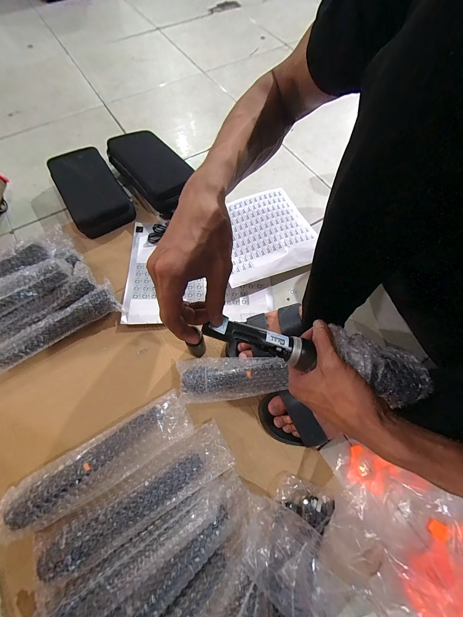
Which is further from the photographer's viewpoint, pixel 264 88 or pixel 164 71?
pixel 164 71

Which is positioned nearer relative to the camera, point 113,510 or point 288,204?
point 113,510

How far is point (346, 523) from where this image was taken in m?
0.328

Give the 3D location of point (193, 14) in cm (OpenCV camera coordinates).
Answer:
(-16.1, -123.3, 101.3)

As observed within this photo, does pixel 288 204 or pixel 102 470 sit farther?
pixel 288 204

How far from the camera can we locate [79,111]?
2.562ft

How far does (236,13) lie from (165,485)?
169.7cm

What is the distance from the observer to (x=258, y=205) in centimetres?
63.5

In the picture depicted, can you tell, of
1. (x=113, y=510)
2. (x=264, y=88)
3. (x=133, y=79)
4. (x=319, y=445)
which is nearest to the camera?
(x=264, y=88)

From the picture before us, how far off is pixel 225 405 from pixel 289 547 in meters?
0.212

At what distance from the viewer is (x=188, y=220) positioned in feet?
0.674

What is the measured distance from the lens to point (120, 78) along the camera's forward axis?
32.93 inches

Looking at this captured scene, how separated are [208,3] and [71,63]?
2.314 ft

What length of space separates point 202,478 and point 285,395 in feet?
0.619

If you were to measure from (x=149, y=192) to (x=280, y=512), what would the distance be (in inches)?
26.72

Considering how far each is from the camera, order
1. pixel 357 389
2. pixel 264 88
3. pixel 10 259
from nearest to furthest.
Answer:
pixel 357 389 → pixel 264 88 → pixel 10 259

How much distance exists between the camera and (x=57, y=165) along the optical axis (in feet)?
1.969

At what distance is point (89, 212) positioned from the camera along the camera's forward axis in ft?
1.830

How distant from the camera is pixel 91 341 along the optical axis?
1.611ft

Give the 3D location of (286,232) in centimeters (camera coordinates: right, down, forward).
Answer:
(13.4, -18.6, 59.3)

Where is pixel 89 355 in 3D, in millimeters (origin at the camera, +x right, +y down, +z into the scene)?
(-284, 94, 481)

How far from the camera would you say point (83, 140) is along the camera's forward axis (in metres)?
0.733

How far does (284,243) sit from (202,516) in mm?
533
